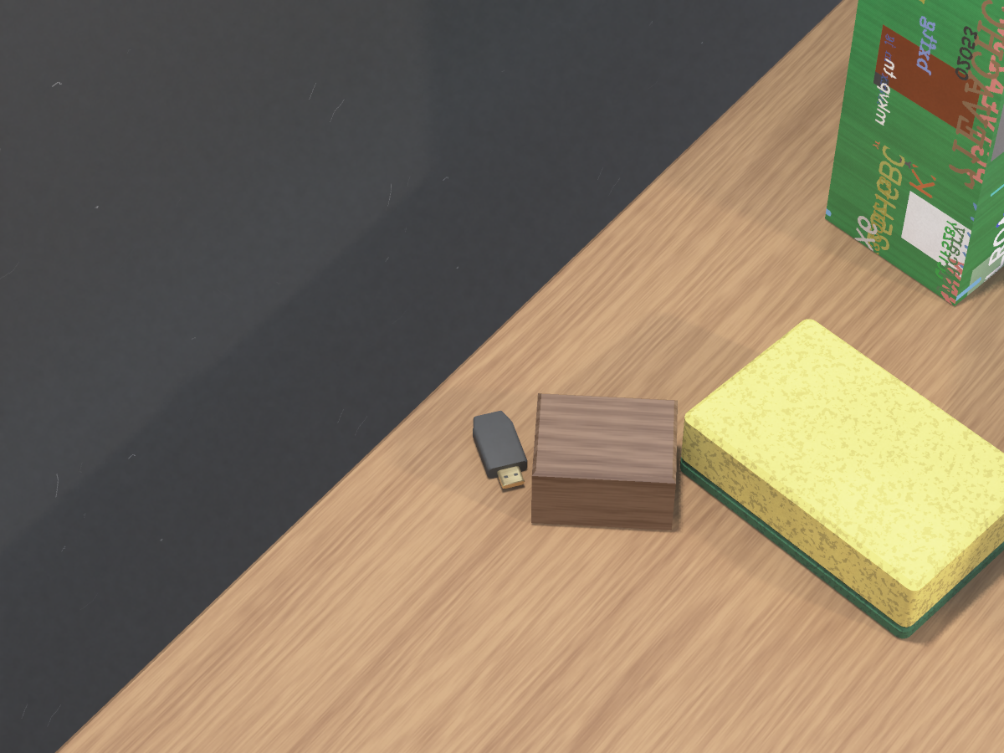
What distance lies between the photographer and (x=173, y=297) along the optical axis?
2.835 ft

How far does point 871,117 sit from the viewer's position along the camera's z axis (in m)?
0.832

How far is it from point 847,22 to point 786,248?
137 mm

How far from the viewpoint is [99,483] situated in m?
0.886

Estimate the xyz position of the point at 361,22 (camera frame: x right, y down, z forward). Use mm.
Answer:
(-54, -137, 878)

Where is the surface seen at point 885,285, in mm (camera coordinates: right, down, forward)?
(146, -34, 864)

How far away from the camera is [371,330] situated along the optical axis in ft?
3.306

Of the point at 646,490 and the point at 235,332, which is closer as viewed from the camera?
the point at 646,490

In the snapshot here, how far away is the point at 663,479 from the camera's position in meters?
0.768

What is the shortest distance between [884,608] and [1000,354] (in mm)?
134

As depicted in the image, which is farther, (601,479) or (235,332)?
(235,332)

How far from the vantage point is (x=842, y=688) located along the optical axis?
0.748 meters

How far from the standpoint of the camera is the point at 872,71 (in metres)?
0.818

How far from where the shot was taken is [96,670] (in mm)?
955

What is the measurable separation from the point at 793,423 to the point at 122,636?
32.8cm

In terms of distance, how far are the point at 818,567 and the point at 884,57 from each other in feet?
0.603
